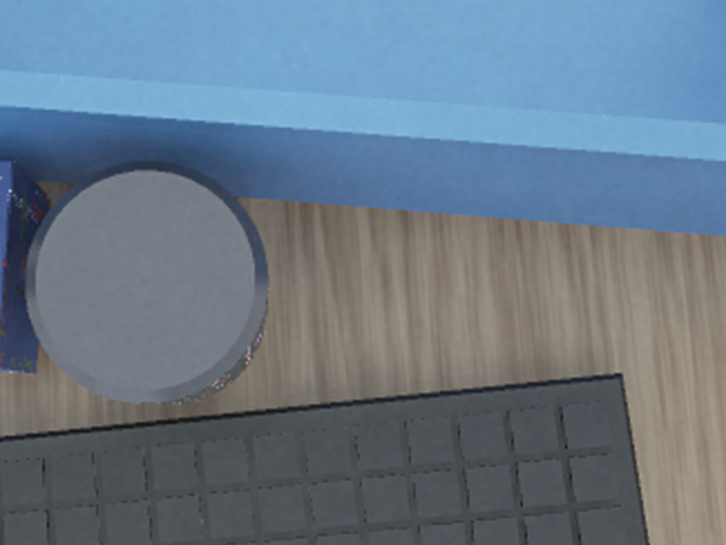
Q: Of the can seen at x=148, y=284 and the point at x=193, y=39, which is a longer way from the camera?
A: the point at x=193, y=39
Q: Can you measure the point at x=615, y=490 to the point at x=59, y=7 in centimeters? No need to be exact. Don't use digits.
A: twenty-eight centimetres
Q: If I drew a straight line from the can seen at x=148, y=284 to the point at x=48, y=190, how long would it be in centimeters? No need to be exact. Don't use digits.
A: thirteen centimetres
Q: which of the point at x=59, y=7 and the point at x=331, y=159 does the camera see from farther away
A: the point at x=59, y=7
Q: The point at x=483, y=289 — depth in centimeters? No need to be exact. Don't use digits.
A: forty-six centimetres
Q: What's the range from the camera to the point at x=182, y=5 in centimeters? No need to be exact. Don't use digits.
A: forty-six centimetres
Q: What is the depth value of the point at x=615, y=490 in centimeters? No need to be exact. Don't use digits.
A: forty-four centimetres
